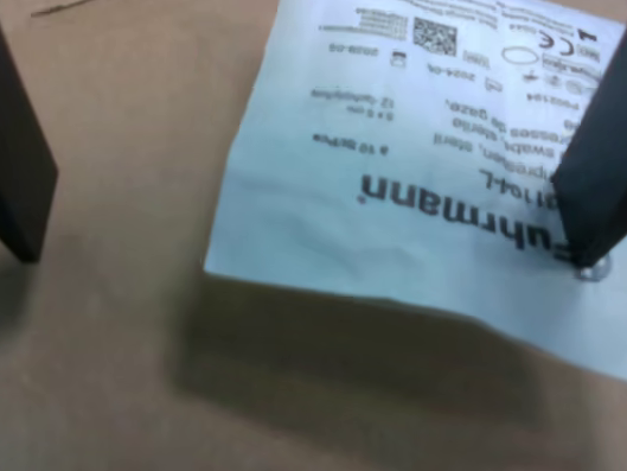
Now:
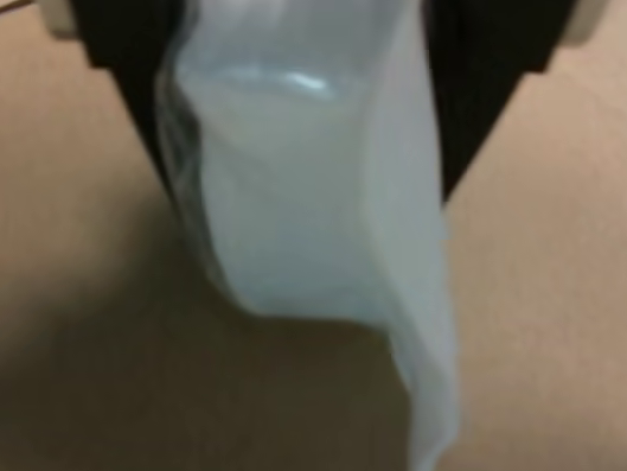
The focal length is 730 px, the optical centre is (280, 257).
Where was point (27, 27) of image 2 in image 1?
out of view
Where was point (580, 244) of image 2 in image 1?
out of view
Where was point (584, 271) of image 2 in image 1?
out of view
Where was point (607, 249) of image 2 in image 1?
out of view
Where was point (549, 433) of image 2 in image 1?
out of view
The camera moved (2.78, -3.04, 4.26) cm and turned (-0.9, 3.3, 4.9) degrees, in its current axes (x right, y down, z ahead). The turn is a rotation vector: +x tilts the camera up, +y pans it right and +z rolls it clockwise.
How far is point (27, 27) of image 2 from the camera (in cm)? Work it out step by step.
Same point in image 1: out of view, so can't triangulate
Depth by eye ≈ 14.4 cm
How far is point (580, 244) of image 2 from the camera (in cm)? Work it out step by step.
Same point in image 1: out of view, so can't triangulate
Depth by eye ≈ 13.6 cm
